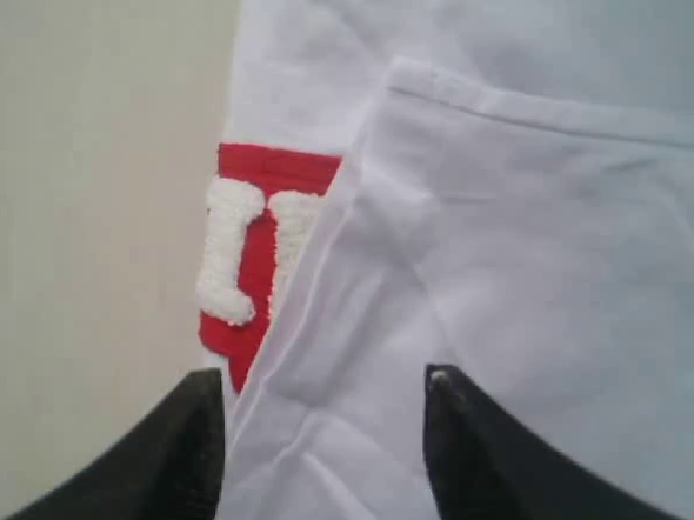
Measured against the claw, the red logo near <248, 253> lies left.
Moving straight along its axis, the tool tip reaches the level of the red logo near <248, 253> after 6.6 cm.
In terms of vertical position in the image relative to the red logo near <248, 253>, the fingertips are further down.
